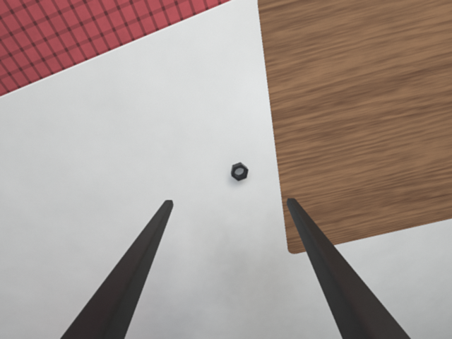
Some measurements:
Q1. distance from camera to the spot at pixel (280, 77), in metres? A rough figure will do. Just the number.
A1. 0.17

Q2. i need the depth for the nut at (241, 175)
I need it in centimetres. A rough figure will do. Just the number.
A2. 21

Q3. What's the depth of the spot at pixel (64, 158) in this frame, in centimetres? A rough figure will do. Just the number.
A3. 19

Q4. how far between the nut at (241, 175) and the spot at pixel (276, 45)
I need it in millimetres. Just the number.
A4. 142

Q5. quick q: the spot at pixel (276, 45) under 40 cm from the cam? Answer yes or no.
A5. yes

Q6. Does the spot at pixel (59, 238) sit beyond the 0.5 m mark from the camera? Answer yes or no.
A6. no

